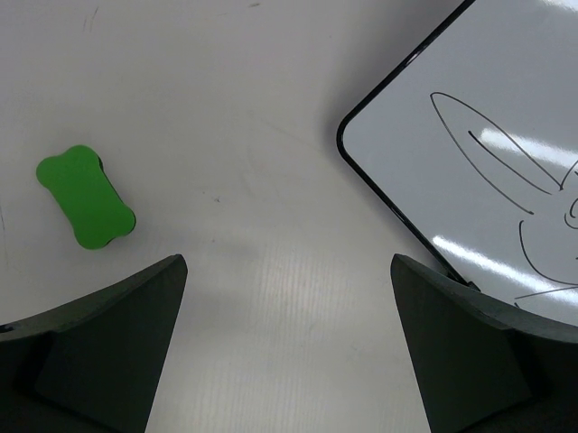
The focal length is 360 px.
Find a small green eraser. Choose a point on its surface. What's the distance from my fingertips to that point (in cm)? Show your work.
Where the fingertips would meet: pixel (287, 263), depth ≈ 14.9 cm
Small green eraser: pixel (86, 197), depth ≈ 25.0 cm
Ahead = object depth - fingertip depth = 25.0 - 14.9 = 10.1 cm
Right of the fingertips ≈ -14.4 cm
Down from the fingertips ≈ -3.5 cm
Total distance = √(ahead² + right² + down²) = √(10.1² + (-14.4)² + (-3.5)²) = 17.9 cm
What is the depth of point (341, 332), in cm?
31.0
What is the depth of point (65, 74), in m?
0.268
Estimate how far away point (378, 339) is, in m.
0.319
